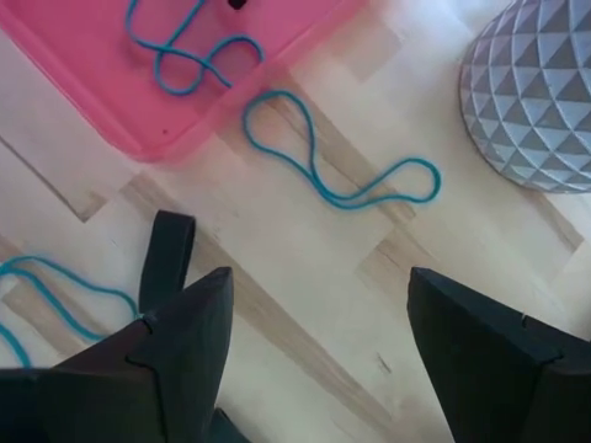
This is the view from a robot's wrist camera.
what depth is the spot at (289, 199) at
Use meters.
0.242
closer to camera: the spot at (563, 357) or the spot at (254, 70)?
spot at (563, 357)
how far the spot at (122, 127) from the spot at (563, 357)
Use meters.
0.230
The spot at (122, 127) is how far from the camera? Use meters.
0.227
